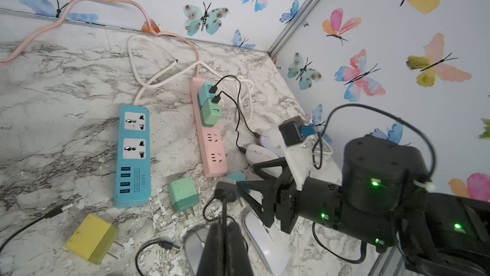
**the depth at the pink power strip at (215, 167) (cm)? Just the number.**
38

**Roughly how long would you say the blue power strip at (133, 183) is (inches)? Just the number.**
6

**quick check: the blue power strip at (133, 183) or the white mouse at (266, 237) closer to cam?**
blue power strip

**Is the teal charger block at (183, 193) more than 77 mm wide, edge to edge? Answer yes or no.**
no

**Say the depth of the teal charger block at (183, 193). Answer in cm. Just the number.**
33

